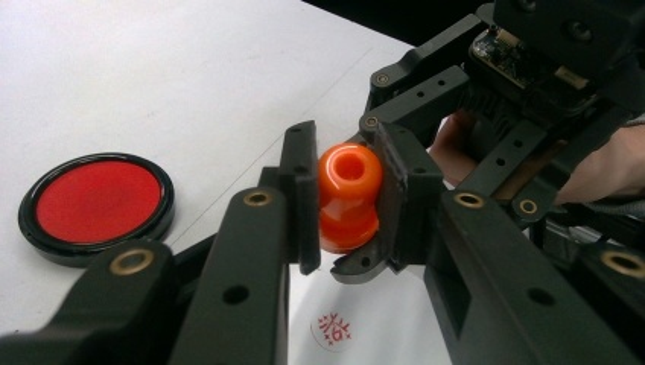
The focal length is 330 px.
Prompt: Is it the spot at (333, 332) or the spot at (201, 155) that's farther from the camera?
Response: the spot at (201, 155)

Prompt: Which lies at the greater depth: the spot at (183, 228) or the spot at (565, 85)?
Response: the spot at (183, 228)

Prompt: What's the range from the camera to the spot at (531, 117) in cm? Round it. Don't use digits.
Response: twelve centimetres

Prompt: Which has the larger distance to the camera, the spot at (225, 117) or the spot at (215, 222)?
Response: the spot at (225, 117)

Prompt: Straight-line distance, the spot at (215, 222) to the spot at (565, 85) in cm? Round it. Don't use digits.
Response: seventeen centimetres

